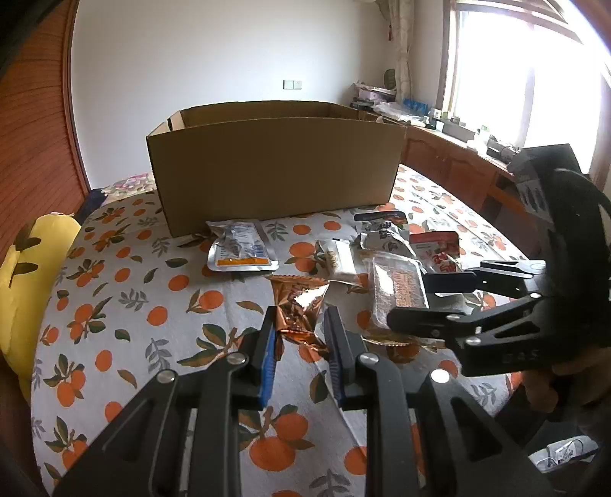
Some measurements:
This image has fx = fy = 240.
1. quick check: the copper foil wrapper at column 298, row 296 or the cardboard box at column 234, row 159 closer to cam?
The copper foil wrapper
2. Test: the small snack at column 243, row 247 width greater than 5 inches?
Nope
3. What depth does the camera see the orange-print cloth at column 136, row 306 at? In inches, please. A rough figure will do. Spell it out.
Seven inches
